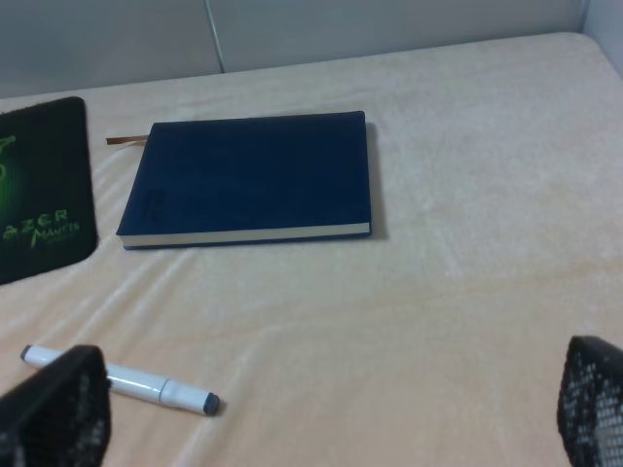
Rotate the picture so its left edge becomes the top. Is the notebook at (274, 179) now above or below the green snake logo?
Options: above | below
Answer: below
Listing them right to left as the camera sees them, which should I name first, the green snake logo or the notebook?
Options: the green snake logo | the notebook
Answer: the notebook
